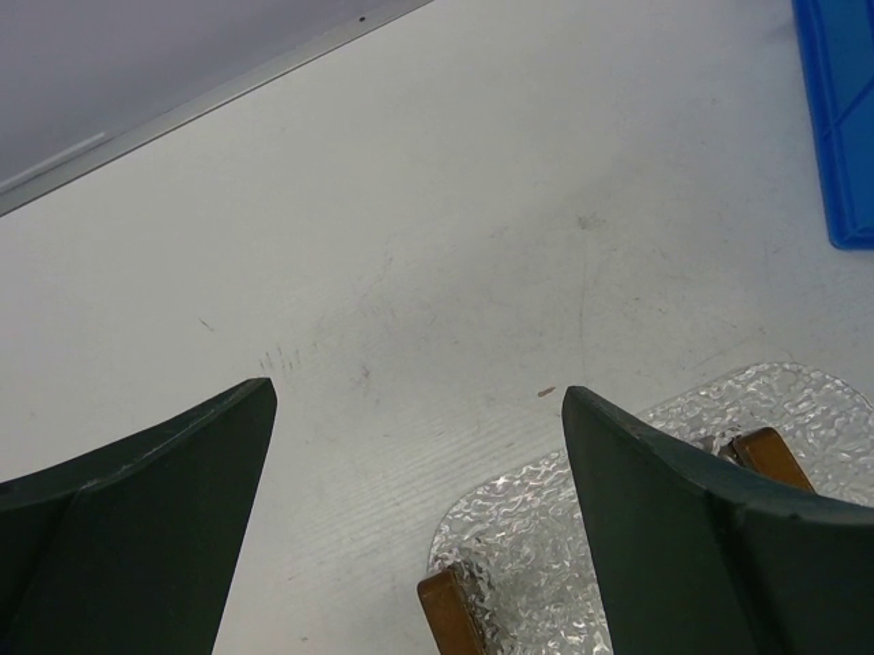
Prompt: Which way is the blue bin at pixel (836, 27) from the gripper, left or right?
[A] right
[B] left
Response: A

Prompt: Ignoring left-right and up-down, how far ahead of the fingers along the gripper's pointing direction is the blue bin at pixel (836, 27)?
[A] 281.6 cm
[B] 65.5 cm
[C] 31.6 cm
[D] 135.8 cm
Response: C

